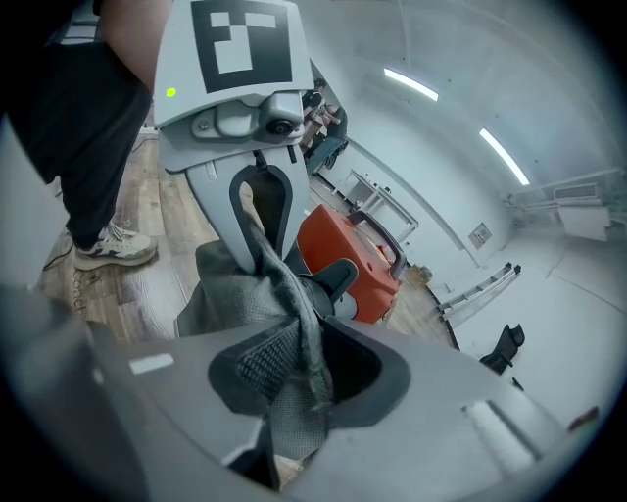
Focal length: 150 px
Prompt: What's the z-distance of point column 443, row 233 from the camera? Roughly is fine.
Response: 10 feet.

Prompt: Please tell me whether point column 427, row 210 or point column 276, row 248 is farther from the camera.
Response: Point column 427, row 210.

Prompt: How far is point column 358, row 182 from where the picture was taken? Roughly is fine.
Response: 12 feet.

